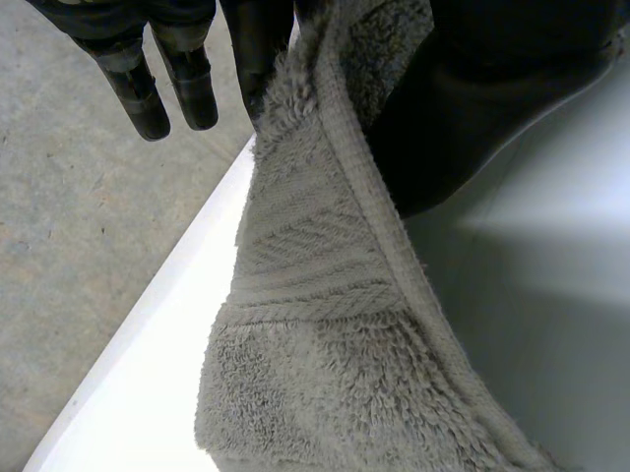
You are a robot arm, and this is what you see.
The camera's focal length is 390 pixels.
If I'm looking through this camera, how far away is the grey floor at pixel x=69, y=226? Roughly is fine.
Around 0.55 m.
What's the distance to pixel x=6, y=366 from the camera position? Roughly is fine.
Around 0.52 m.
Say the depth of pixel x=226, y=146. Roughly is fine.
Around 0.65 m.
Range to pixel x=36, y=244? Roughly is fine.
Around 0.53 m.
